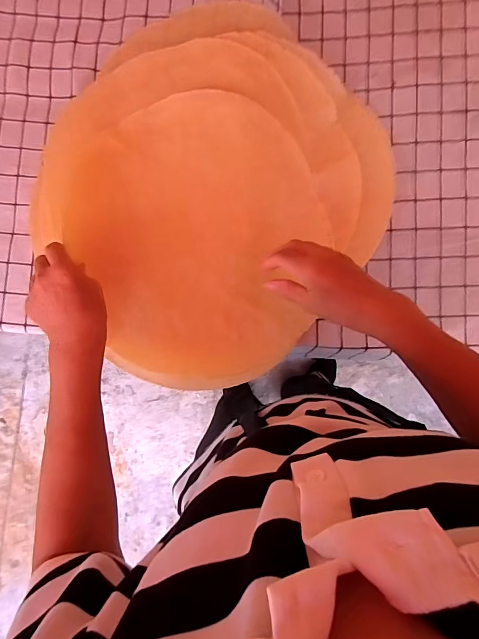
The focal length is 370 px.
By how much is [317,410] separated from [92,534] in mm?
240

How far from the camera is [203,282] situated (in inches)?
18.64

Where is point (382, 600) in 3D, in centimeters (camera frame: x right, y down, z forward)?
(5.9, 11.6, 16.0)

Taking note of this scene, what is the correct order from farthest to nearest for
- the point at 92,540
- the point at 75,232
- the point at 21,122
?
the point at 21,122 → the point at 75,232 → the point at 92,540

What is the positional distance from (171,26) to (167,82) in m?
0.10

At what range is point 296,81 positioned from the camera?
19.96 inches

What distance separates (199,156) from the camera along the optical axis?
0.47 metres

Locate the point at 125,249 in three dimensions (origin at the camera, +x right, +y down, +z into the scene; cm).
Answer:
(-14.6, -9.0, 47.2)

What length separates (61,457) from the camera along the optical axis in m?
0.34

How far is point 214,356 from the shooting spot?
1.509 ft

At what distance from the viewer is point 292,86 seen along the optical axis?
50.6 centimetres

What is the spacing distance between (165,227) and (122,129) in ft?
0.46

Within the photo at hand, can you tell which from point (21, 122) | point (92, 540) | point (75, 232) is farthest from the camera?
point (21, 122)

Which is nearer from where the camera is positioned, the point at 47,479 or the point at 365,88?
the point at 47,479

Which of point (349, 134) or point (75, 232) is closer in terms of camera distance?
point (75, 232)

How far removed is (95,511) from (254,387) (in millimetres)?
945

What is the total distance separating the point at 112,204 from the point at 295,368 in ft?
2.94

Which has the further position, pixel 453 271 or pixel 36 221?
pixel 453 271

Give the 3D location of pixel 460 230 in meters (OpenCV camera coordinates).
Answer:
(0.309, -0.126, 0.545)

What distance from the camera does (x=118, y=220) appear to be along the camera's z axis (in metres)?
0.47

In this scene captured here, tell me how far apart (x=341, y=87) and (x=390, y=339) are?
39.1 centimetres

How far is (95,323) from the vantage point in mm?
370

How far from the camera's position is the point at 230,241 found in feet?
1.56
